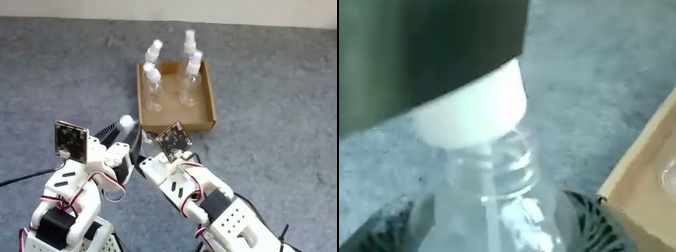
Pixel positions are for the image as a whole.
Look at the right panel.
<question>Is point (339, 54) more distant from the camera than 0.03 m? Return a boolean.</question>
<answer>True</answer>
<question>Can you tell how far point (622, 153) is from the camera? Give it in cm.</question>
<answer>27.7 cm.</answer>
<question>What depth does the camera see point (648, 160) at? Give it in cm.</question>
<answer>25.8 cm.</answer>
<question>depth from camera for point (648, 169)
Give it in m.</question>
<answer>0.264 m.</answer>
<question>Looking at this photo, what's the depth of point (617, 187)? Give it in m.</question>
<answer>0.217 m.</answer>
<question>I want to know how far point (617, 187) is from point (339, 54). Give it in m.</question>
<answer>0.184 m.</answer>
